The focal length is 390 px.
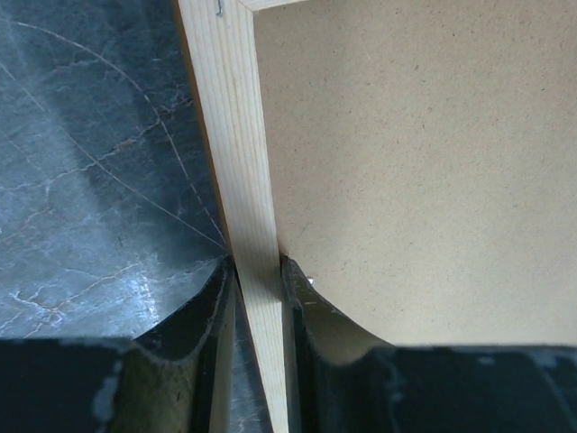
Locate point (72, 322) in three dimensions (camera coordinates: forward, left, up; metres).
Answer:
(0.145, 0.083, -0.041)

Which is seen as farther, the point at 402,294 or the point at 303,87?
the point at 402,294

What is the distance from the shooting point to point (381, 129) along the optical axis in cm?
13.4

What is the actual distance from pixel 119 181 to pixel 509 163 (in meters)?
0.15

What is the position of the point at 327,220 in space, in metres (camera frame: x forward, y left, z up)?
(0.150, -0.015, -0.002)

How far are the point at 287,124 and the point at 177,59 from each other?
0.122ft

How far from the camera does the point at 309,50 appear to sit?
11.0 cm

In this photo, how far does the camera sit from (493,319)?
0.825 feet

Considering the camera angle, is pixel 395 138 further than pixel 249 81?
Yes

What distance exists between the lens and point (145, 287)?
0.484ft

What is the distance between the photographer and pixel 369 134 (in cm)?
13.4

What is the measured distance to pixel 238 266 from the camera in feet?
0.47

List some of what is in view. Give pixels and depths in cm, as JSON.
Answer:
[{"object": "board", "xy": [435, 162], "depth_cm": 15.1}]

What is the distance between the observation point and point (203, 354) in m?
0.07

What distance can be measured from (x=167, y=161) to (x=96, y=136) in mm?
21

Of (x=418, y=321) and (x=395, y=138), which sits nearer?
(x=395, y=138)

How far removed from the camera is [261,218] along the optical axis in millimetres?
135

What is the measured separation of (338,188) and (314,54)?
0.05m
